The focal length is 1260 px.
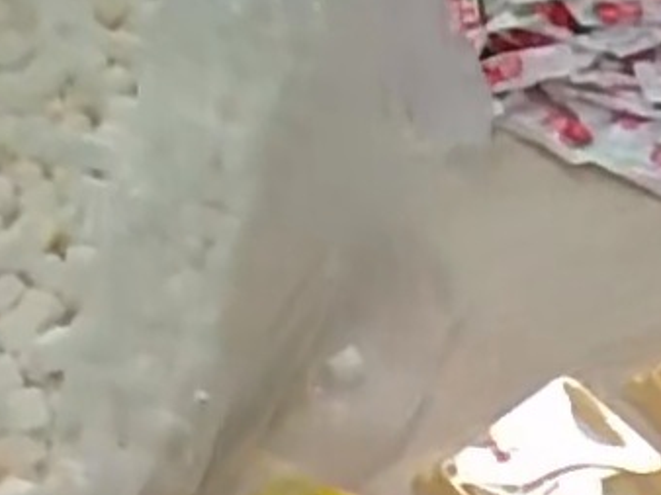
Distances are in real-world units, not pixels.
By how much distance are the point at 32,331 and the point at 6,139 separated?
0.271 ft

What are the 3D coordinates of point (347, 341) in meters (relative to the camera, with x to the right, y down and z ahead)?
(0.007, 0.037, 0.497)

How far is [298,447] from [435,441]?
0.176ft

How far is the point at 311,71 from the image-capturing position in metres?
0.476

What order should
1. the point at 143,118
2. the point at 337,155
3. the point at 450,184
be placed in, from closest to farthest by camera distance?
the point at 143,118 → the point at 337,155 → the point at 450,184

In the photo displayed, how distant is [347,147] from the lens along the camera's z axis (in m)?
0.508

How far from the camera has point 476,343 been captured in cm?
51.4

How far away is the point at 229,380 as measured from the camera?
0.397 metres

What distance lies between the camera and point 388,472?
0.458 meters

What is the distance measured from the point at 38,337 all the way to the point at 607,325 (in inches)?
9.72

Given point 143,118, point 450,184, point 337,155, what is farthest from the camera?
point 450,184

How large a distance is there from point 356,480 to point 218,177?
0.395 ft

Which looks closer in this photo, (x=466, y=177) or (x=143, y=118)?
(x=143, y=118)

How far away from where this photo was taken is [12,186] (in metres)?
0.439

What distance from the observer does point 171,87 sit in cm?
43.9

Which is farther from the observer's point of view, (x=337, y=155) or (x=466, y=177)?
(x=466, y=177)

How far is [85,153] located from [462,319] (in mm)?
174

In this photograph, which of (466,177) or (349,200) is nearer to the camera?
(349,200)

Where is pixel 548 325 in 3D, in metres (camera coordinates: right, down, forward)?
(0.092, 0.033, 0.527)

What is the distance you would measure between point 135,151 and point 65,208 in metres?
0.030

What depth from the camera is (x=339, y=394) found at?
483 mm

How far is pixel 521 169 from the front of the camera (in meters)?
0.584

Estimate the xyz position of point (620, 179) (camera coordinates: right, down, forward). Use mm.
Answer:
(134, -32, 584)
